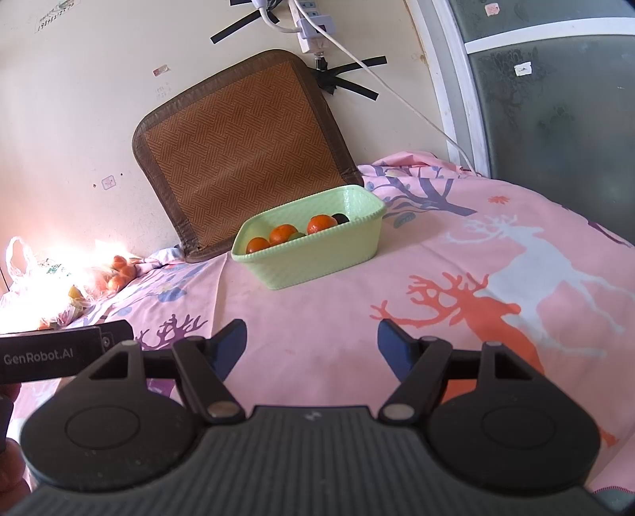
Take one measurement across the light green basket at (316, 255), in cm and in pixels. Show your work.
Physical size ≈ 15.3 cm
Edge pixels: (238, 262), (383, 213)
Size in pixels = √((383 − 238)² + (262 − 213)²) = 153 px
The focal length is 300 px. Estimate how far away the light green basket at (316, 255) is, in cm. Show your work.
Depth = focal length × physical size / size in pixels = 300 × 15.3 / 153 = 30.0 cm
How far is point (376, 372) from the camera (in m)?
0.188
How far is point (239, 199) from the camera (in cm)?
57.2
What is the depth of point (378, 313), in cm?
23.8
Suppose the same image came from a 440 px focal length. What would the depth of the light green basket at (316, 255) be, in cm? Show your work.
Depth = focal length × physical size / size in pixels = 440 × 15.3 / 153 = 44.0 cm
